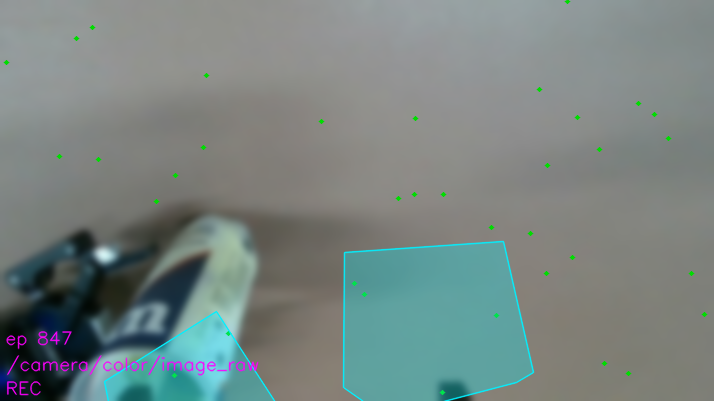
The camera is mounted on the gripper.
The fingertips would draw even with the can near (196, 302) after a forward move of 0.124 m.
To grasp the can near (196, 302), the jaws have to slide left.
